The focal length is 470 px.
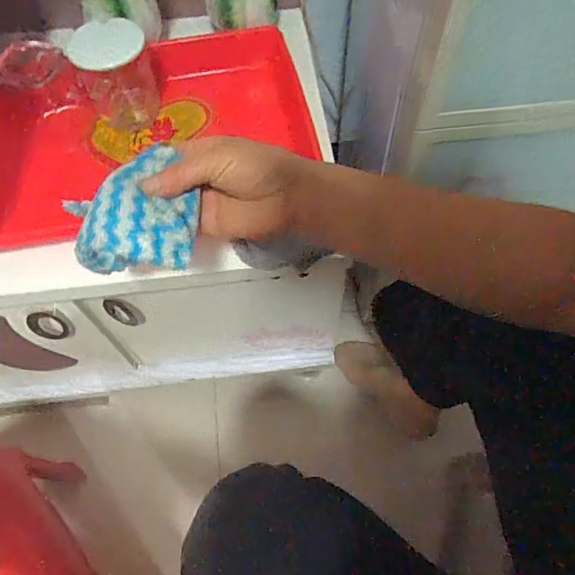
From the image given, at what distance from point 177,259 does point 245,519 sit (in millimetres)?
224

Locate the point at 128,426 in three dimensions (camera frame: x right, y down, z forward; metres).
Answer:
(-0.276, 0.241, 0.815)

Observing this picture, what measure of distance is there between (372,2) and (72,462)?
32.96 inches

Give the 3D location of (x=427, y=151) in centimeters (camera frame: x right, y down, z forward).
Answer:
(14.6, -14.2, 49.1)

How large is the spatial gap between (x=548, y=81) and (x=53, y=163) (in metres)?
0.511

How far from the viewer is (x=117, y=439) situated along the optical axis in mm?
806

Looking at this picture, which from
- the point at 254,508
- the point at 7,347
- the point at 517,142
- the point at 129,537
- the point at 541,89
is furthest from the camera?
the point at 129,537

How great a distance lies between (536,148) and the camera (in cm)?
49.3

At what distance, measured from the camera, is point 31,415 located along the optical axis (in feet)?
2.643

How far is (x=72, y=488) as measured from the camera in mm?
764

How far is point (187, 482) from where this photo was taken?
80.4 cm

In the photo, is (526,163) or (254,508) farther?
(526,163)

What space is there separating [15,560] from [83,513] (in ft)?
1.010

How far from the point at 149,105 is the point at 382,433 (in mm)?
616

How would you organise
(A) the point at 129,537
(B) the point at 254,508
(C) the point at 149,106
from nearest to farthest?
(B) the point at 254,508, (C) the point at 149,106, (A) the point at 129,537

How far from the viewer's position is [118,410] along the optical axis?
0.815 m

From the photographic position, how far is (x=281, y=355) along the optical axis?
762 millimetres

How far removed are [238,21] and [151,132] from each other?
186 mm

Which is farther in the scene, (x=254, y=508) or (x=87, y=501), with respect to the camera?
(x=87, y=501)

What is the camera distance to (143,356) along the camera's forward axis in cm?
73.7

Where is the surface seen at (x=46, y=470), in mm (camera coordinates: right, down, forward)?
(-386, 294, 751)

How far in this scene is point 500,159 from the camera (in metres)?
0.506

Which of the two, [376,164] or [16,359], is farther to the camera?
[376,164]
